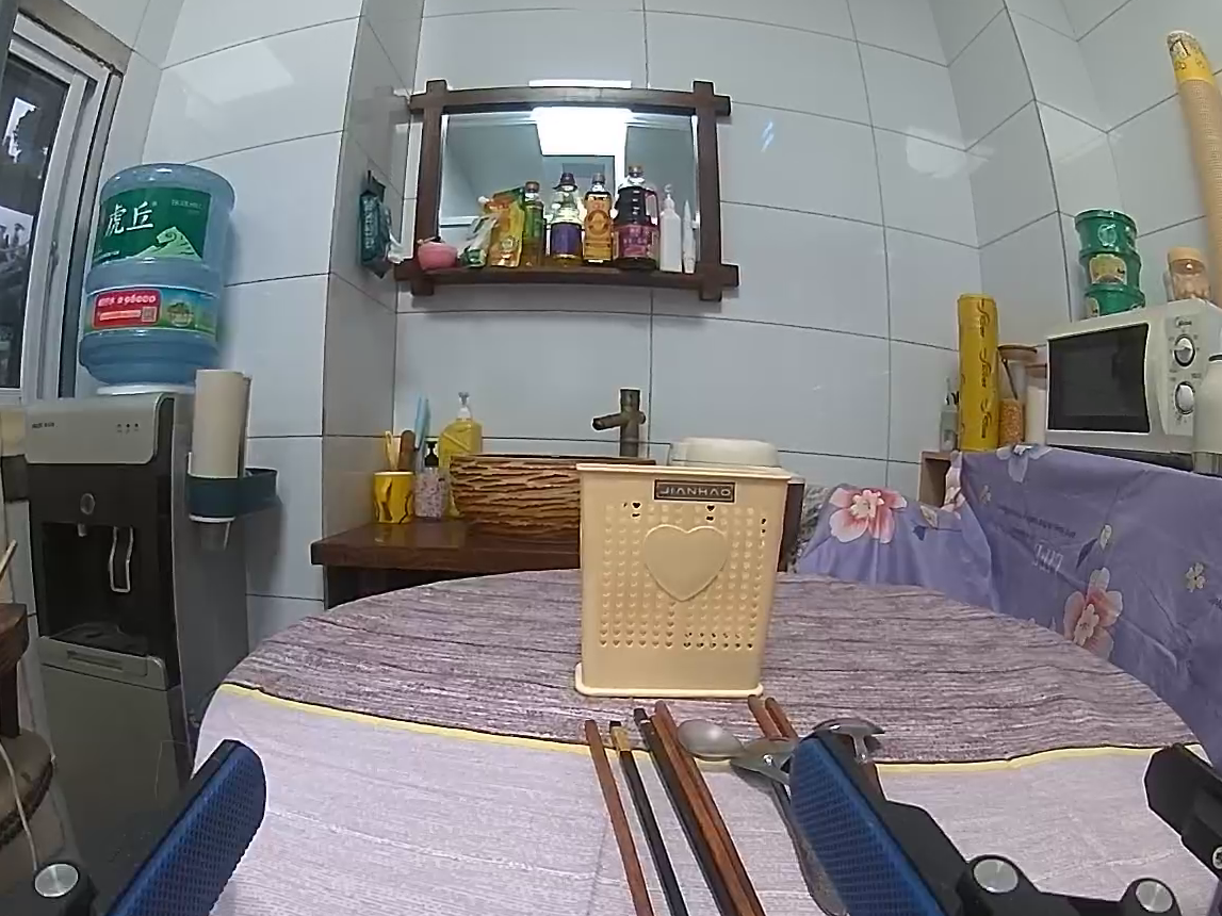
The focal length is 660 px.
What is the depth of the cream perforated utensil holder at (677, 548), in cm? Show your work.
True size ≈ 13.0 cm
Edge pixels: (582, 580), (774, 583)
Size in the image = sqrt((774 - 582)^2 + (583 - 580)^2) = 192 px
Depth = focal length * true size / size in the image = 660 * 13.0 / 192 = 44.7 cm
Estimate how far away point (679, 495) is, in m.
0.41
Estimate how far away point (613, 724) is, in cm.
37.8
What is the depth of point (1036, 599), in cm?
86.5
